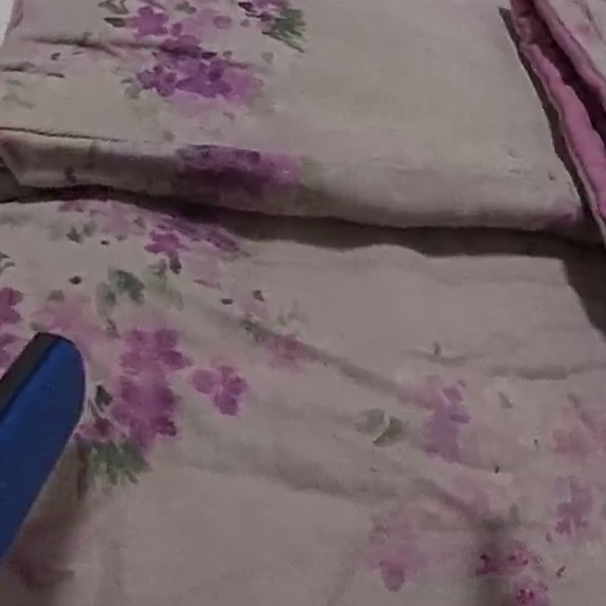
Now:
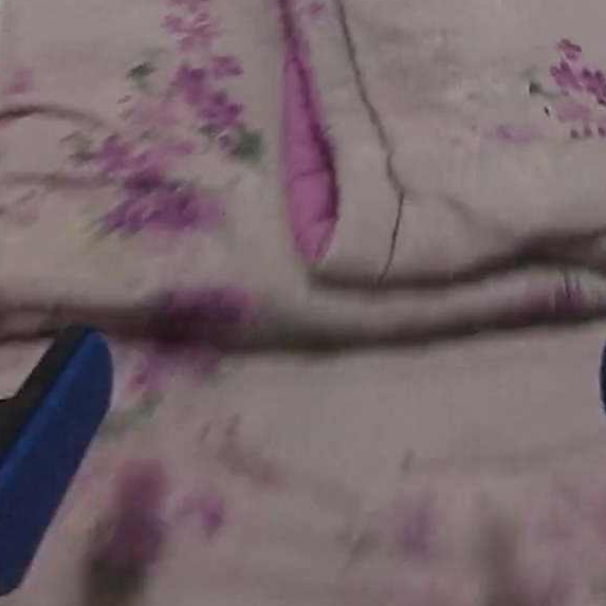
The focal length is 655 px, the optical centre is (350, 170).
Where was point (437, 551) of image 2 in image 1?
[457, 450]
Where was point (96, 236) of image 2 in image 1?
[127, 92]
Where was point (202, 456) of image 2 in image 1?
[220, 325]
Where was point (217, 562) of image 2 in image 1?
[228, 439]
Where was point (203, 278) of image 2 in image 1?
[239, 147]
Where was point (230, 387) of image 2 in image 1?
[253, 261]
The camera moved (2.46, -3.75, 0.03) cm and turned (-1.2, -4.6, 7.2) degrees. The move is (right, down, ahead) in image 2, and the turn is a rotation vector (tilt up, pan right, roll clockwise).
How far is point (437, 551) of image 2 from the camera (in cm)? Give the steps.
In image 1: (457, 450)
Lens distortion: too large to triangulate
Depth by eye ≈ 14.9 cm
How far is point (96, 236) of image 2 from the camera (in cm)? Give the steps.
In image 1: (127, 92)
Lens distortion: too large to triangulate
Depth by eye ≈ 18.1 cm
